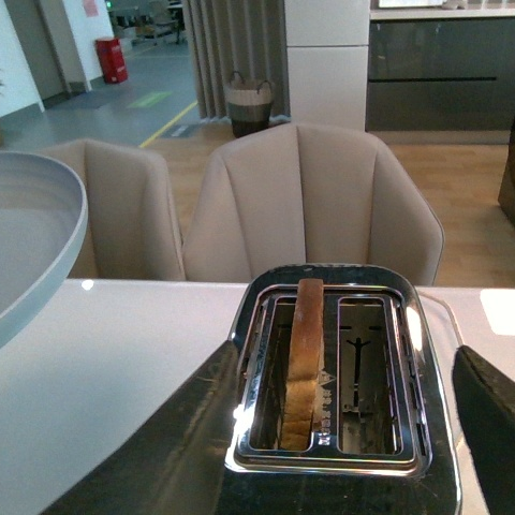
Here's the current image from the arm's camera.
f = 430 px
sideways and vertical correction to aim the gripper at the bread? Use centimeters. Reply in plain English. The lateral and vertical move bringing the gripper in line with the bread is 1.1 cm left and 11.6 cm down.
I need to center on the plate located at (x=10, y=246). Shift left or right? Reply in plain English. From the hand's current position, the plate is to the left.
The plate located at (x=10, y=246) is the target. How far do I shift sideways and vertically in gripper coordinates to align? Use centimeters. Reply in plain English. To line the gripper up with the plate located at (x=10, y=246) in its own frame, it should move 18.5 cm left and 4.8 cm down.
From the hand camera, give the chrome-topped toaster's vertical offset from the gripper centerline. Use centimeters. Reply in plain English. Measured in the wrist cam image, the chrome-topped toaster's vertical distance from the end effector's aim line is 14.6 cm down.
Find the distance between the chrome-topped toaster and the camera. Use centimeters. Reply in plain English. The depth of the chrome-topped toaster is 24.1 cm.
